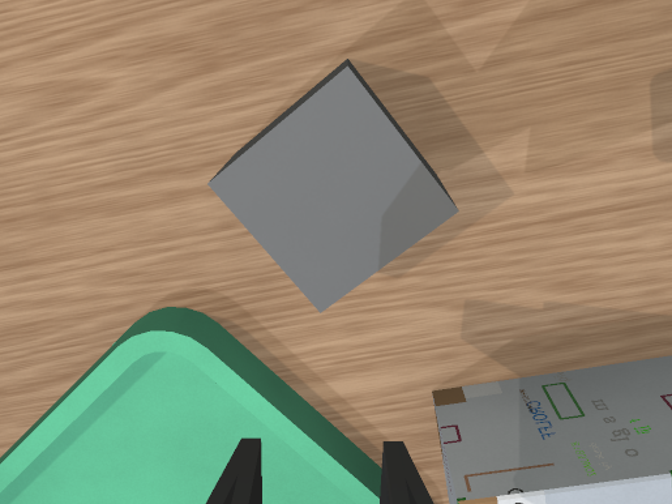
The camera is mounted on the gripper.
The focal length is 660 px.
The block seen at (333, 188) is at a depth of 16.1 cm.
From the lens, the surface at (656, 45) is about 19.1 cm away.
In camera coordinates, the surface at (604, 341) has a depth of 22.1 cm.
Looking at the surface at (615, 494) and the surface at (519, 325), the one further back is the surface at (519, 325).
The surface at (114, 203) appears at a camera distance of 20.9 cm.
The z-distance from the camera to the surface at (238, 135) is 20.1 cm.
